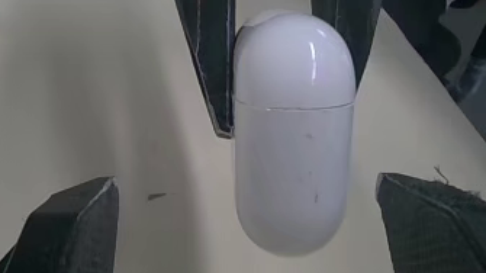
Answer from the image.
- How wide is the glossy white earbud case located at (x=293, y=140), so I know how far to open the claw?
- ~0.020 m
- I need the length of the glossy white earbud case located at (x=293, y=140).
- ~0.044 m
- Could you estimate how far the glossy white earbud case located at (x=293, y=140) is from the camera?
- ~0.093 m
